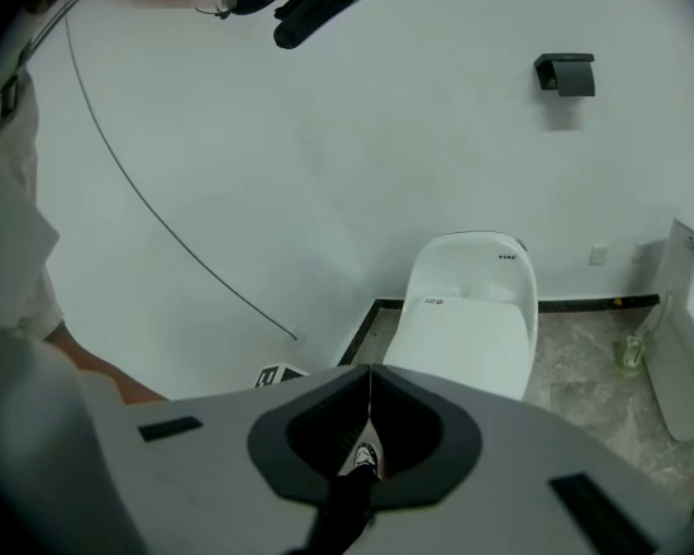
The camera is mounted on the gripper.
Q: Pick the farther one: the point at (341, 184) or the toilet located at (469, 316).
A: the point at (341, 184)
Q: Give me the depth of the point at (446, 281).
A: 59.0cm
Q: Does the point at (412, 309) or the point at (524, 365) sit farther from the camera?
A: the point at (412, 309)
